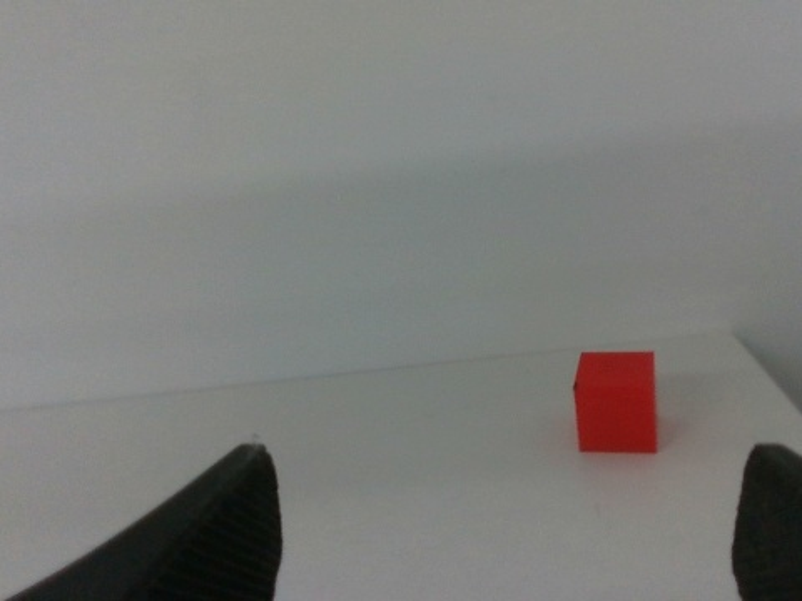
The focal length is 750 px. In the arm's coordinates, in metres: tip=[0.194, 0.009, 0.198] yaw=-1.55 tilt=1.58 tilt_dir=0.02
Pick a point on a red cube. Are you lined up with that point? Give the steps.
Red cube: at (617, 401)
Going straight down, the gripper lands: below the image
Error right in the image: about 0.074 m
Error up in the image: about 0.332 m
Image right, in the arm's axes = (cos(yaw), sin(yaw)) = (cos(-1.55), sin(-1.55)) = (0.021, -1.000)
Image up, in the arm's axes = (-sin(yaw), cos(yaw)) = (1.000, 0.021)
Move = error right * image right + error up * image up = 0.074 * (0.021, -1.000) + 0.332 * (1.000, 0.021) = (0.334, -0.067) m
Target = tip + move = (0.194, 0.009) + (0.334, -0.067) = (0.528, -0.058) m
Distance to move = sqrt(0.334^2 + (-0.067)^2) = 0.341 m
Lined up (within 0.02 m)? 0.341 >= 0.02, so no
